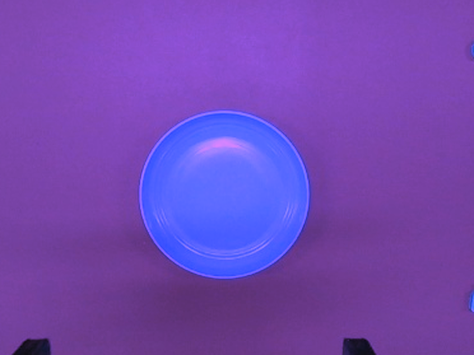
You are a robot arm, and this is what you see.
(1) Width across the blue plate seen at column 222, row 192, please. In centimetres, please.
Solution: About 19.8 centimetres across.
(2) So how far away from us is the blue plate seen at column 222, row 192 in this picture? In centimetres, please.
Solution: The camera is 59.5 centimetres from the blue plate seen at column 222, row 192.
